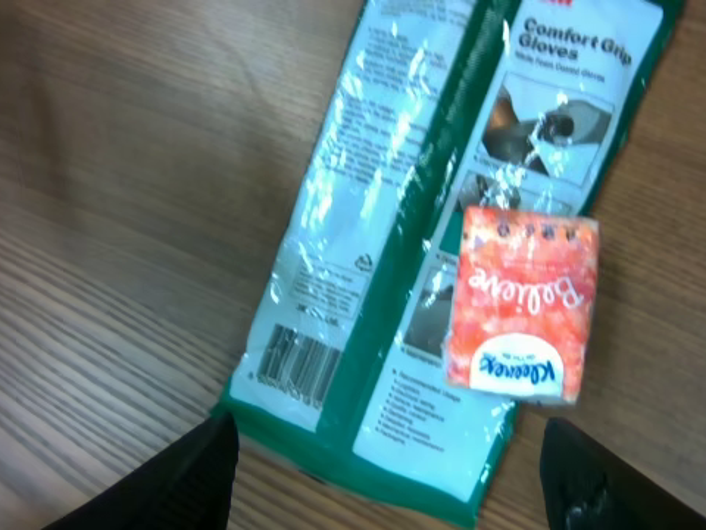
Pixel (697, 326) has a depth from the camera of 20.2 centimeters.
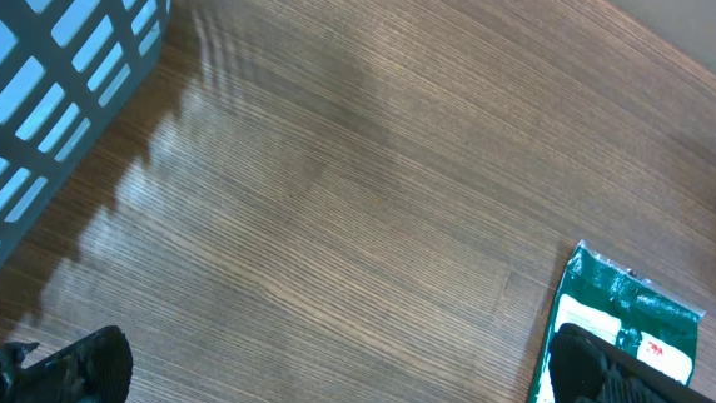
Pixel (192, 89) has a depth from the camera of 27.5 centimeters.
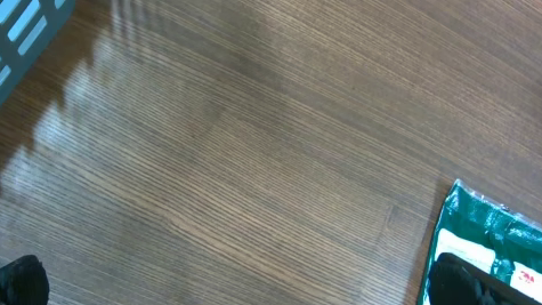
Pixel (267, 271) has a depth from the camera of 28.1 centimeters.
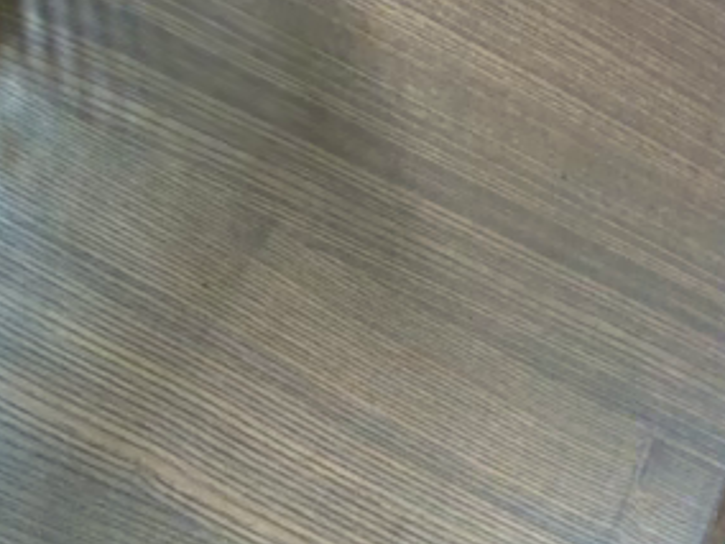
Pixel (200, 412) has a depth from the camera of 27.0 centimeters.
